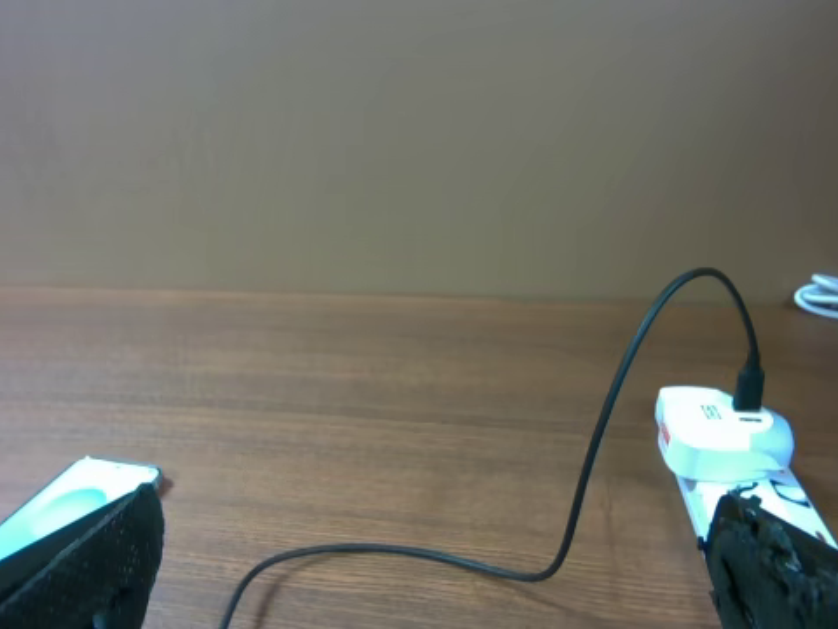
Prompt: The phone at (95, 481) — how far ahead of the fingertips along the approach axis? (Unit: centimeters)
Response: It's 21.4 cm.

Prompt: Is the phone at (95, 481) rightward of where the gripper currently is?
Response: No

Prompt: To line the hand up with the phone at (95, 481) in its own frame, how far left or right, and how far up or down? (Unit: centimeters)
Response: The gripper should go 22.4 cm left and 18.1 cm down.

